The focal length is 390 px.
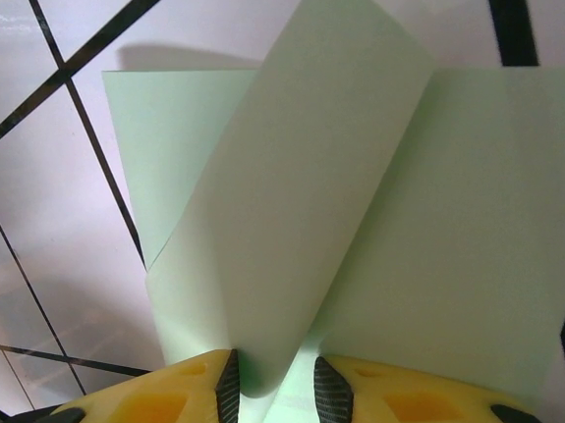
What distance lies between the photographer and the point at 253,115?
6.8cm

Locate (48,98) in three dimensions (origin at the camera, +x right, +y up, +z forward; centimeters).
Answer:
(-6.2, 3.0, 10.2)

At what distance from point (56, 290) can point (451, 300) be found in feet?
0.469

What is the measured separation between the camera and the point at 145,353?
0.125 m

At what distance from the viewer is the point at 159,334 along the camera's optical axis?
0.111m

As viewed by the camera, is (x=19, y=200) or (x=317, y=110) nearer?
(x=317, y=110)

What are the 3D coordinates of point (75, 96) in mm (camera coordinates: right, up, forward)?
(-51, 29, 96)

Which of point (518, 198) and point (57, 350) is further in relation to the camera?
point (57, 350)

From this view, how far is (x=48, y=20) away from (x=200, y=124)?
50mm

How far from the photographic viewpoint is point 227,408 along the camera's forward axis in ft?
0.270

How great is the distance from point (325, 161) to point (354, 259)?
0.018 m

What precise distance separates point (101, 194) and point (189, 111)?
4.4cm

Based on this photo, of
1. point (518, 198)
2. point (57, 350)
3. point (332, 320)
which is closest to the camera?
point (518, 198)

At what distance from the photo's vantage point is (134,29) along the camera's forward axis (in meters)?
0.078

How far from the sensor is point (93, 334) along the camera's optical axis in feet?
0.466

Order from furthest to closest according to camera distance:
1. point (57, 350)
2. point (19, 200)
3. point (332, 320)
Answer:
point (57, 350) → point (19, 200) → point (332, 320)

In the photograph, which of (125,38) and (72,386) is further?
(72,386)

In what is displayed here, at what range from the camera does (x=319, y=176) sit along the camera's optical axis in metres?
0.065

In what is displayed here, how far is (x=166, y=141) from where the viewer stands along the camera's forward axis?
0.084 metres

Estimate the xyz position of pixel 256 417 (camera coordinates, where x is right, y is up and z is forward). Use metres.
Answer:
(-0.007, -0.055, 0.100)

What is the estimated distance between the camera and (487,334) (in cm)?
6.1

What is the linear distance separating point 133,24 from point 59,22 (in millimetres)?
25

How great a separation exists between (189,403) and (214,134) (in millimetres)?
48
